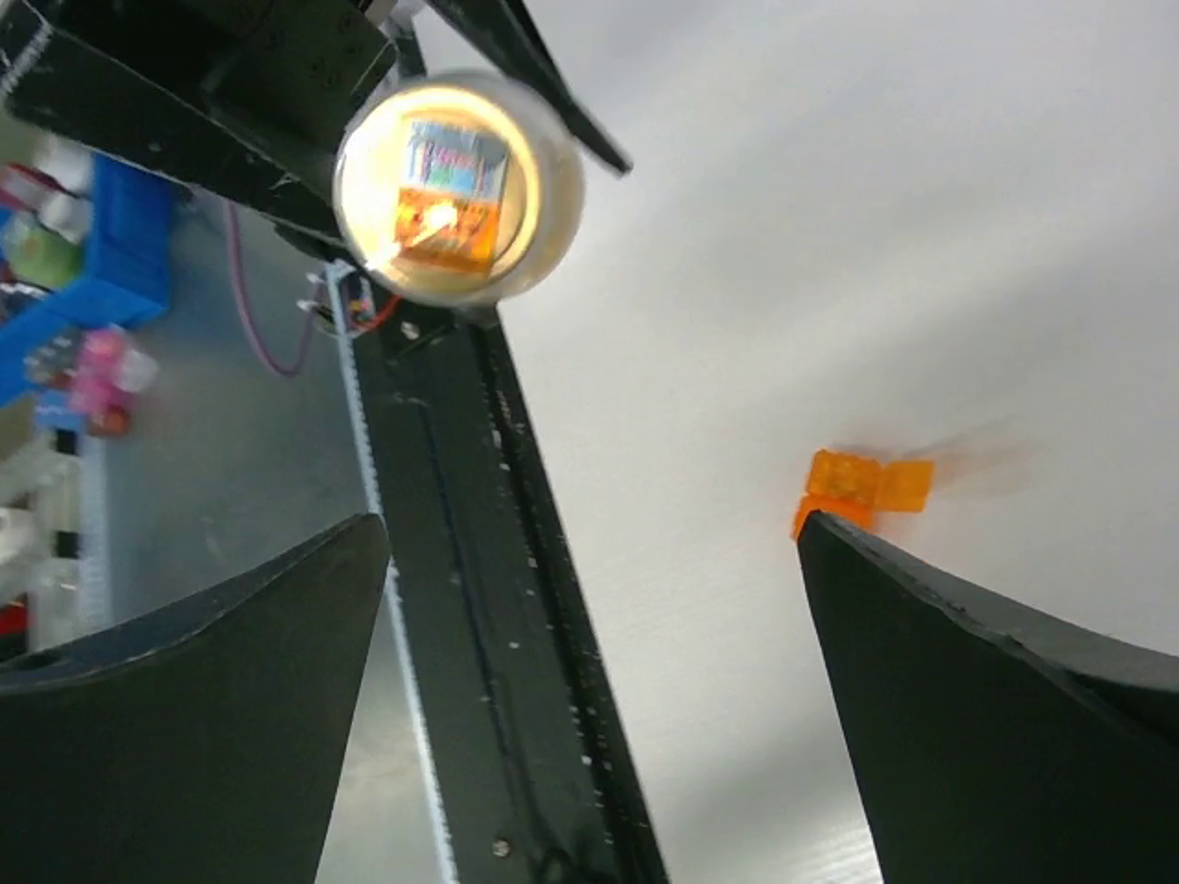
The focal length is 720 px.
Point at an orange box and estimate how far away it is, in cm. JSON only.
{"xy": [907, 479], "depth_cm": 38.2}
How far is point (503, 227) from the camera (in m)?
0.13
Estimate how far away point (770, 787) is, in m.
0.41
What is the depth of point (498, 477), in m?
0.54
